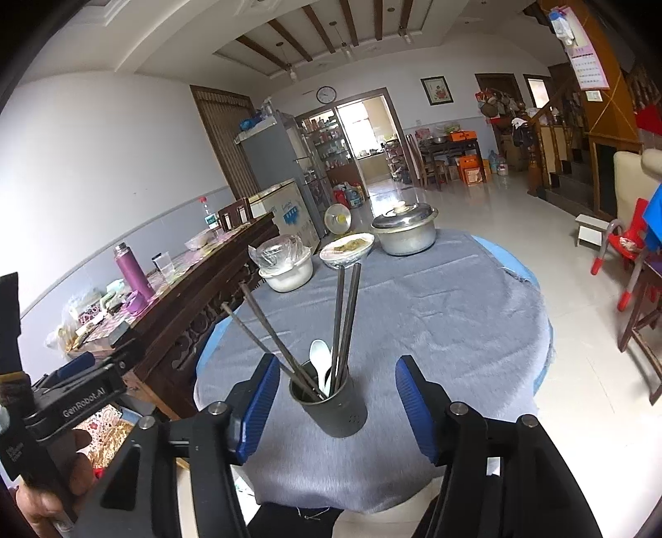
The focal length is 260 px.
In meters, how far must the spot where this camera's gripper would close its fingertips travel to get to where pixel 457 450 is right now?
0.08

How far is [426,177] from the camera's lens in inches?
159.60

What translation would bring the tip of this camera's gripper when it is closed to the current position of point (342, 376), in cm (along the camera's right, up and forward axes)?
(0.8, -6.6, 16.9)

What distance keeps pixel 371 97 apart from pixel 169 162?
12.405 feet

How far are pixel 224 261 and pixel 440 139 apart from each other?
398.6cm

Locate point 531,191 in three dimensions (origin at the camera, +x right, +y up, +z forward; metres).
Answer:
(2.503, 1.278, 2.340)

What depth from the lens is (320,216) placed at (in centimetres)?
317.7

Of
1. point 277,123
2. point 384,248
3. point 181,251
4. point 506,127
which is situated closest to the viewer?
point 384,248

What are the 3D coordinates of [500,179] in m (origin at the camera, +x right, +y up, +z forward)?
(2.760, 1.882, 3.293)

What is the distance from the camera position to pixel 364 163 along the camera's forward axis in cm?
466.8

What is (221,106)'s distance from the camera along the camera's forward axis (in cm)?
246.9

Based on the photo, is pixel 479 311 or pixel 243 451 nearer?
pixel 243 451

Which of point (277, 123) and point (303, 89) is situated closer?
point (277, 123)

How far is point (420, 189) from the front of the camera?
4.01m

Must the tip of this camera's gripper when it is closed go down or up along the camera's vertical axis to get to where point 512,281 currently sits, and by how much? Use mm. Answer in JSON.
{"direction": "up", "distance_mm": 58}

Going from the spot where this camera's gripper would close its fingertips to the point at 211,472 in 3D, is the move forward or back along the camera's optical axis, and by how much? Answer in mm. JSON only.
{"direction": "back", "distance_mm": 77}

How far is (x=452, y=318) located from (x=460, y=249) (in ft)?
0.96

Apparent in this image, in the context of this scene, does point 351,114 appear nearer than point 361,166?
Yes

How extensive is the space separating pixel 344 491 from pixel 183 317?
24.05 inches

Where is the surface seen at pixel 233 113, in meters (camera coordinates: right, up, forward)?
(-1.439, 2.529, 2.743)

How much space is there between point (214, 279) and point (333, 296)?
41.4 cm

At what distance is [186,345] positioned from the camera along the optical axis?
0.62 meters

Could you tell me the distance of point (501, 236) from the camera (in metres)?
1.79

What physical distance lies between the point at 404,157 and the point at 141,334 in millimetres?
4929

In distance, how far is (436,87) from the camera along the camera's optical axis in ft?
10.71

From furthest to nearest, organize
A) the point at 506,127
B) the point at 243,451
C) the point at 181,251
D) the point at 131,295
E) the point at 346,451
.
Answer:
the point at 506,127 → the point at 181,251 → the point at 131,295 → the point at 346,451 → the point at 243,451

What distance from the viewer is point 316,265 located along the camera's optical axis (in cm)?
91.1
